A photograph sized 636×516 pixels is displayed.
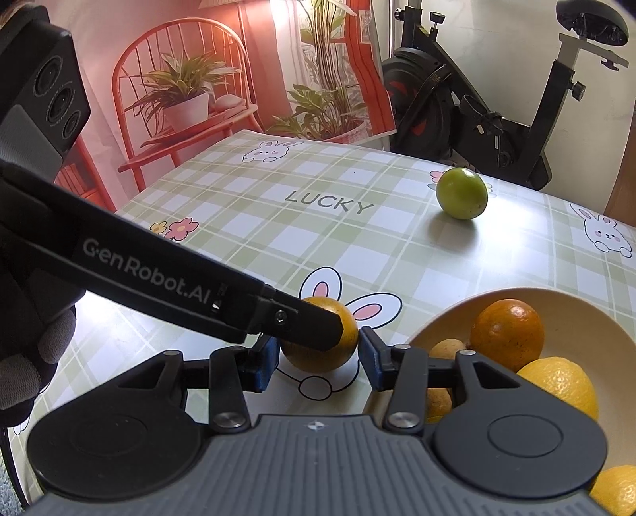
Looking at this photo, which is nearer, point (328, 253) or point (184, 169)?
point (328, 253)

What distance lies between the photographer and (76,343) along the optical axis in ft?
0.66

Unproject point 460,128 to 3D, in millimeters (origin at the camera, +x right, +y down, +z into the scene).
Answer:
(506, -473, 882)

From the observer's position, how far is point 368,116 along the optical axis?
988 millimetres

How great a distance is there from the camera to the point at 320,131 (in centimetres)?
93.9

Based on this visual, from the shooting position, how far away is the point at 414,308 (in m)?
0.19

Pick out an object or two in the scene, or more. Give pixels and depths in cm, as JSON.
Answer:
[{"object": "red plant poster", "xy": [199, 79], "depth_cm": 66.0}, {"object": "exercise bike", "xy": [497, 119], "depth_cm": 59.1}]

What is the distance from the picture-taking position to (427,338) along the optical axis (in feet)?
0.47

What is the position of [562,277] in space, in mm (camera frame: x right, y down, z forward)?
(196, 12, 176)

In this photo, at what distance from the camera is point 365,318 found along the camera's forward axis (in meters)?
0.19

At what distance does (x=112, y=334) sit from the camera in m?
0.20

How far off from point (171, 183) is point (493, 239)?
41.6cm

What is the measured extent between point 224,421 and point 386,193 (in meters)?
0.27

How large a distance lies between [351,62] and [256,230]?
3.073ft

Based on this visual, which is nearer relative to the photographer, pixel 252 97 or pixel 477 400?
pixel 477 400

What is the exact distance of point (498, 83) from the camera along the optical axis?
844 mm

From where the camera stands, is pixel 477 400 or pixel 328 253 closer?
pixel 477 400

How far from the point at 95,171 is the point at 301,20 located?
762 millimetres
